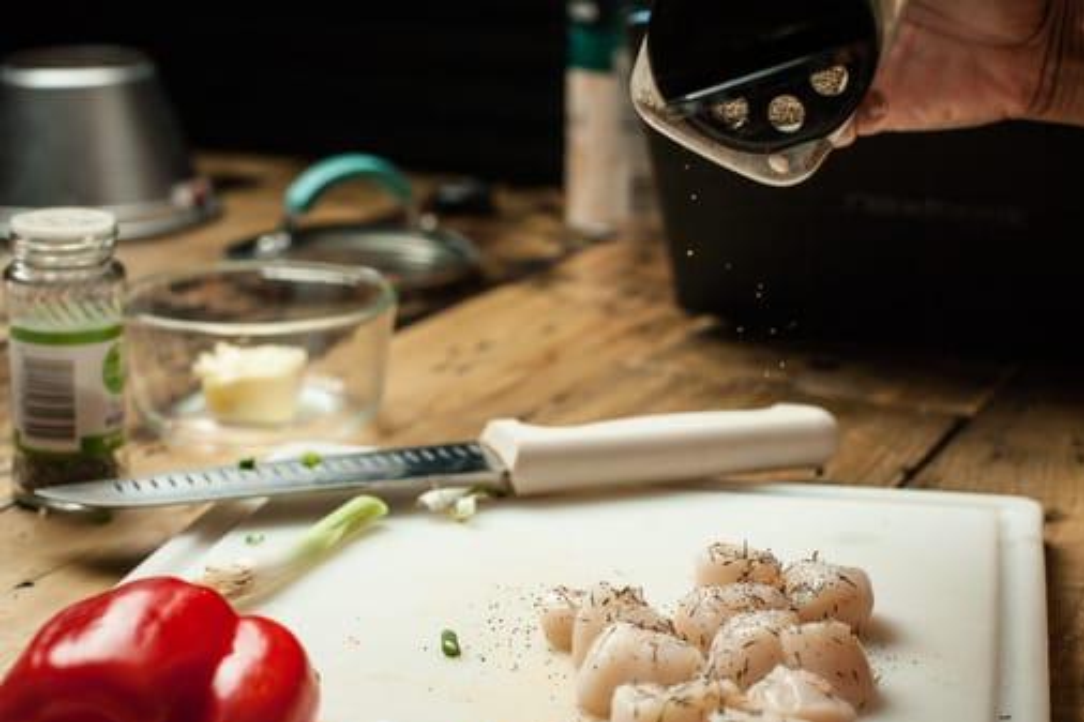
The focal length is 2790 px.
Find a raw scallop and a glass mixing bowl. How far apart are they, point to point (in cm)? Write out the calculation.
Raw scallop: pixel (667, 720), depth ≈ 85.7 cm
Glass mixing bowl: pixel (258, 352), depth ≈ 116.0 cm
Difference across the image ≈ 20.7 cm
Depth difference = 116.0 - 85.7 = 30.3 cm
Total distance = √(difference across the image² + depth difference²) = √(20.7² + 30.3²) = 36.7 cm
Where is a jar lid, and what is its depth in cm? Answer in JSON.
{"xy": [63, 226], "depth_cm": 103.5}
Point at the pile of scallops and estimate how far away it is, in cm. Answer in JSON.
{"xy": [725, 667], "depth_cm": 89.4}
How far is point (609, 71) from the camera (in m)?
1.484
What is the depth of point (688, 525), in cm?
104.9
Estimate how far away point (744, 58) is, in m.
0.919
